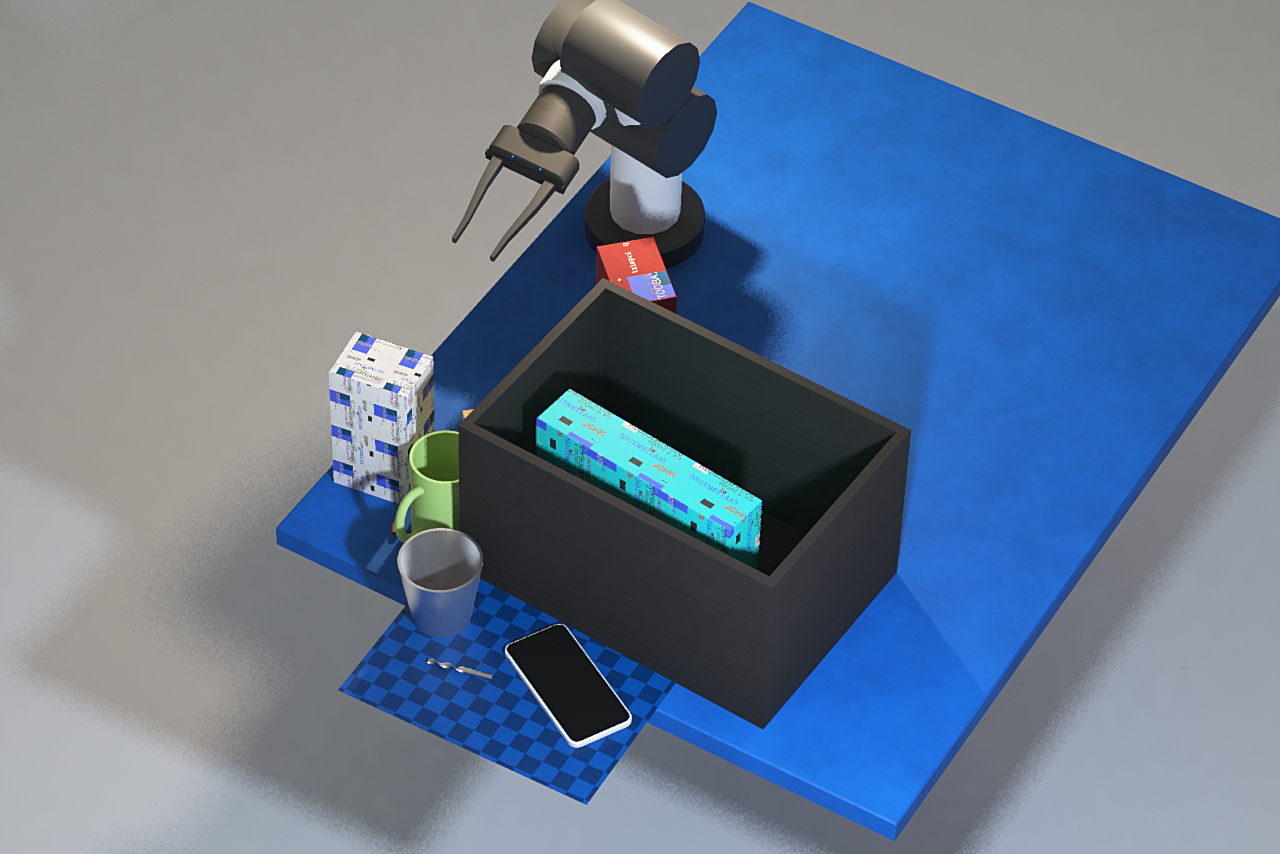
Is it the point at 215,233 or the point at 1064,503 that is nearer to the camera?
the point at 1064,503

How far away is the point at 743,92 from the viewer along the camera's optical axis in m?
4.864

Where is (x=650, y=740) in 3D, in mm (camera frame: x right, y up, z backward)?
(13, -381, -5011)

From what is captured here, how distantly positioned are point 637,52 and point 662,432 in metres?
0.408

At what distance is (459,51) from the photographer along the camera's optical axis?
5861 millimetres

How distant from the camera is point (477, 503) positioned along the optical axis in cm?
425.2

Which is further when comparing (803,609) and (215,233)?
(215,233)

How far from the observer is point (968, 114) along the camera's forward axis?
15.900 ft

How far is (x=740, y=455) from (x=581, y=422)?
0.746 ft

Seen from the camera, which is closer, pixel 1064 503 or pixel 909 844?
pixel 1064 503

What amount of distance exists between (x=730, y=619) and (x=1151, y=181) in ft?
3.129

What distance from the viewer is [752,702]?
164.79 inches

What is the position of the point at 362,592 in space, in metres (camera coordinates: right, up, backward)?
(-0.347, -0.207, -5.164)

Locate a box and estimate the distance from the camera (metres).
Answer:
(379, 414), 4.314 metres

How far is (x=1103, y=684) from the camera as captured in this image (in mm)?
5087

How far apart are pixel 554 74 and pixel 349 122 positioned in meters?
1.303

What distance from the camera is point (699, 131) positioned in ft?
14.955

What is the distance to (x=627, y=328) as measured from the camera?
14.256 feet
